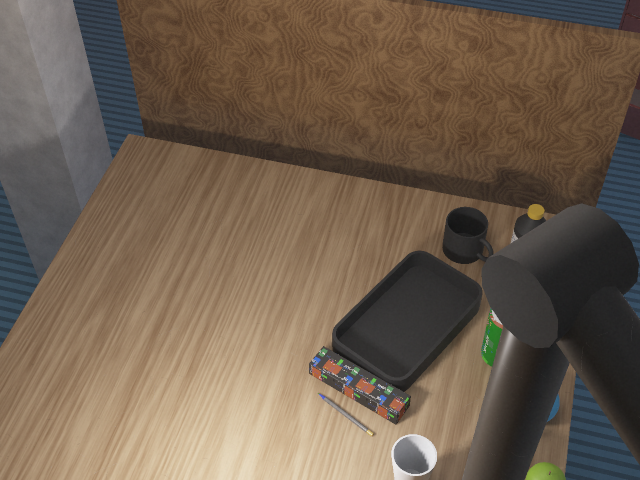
- What's the z-distance of the pen near (347, 415) from the camera?
- Close to 1.65 m.
- Compare the box near (359, 385) with the mug near (466, 227): which one is closer to the camera?
- The box sits closer.
- What distance is there between the box near (359, 385) and the mug near (466, 227)?
- It's about 0.46 m.
- Need depth of point (535, 201) from the camera.
- Looks like 2.08 m.
- For this image, determine the depth of the tray near (407, 319).
- 1.79 m.
- Is point (606, 206) in front of point (464, 222), as seen from the camera? True or false?
- False.
- Depth estimate for point (267, 175), please.
- The depth is 2.06 m.
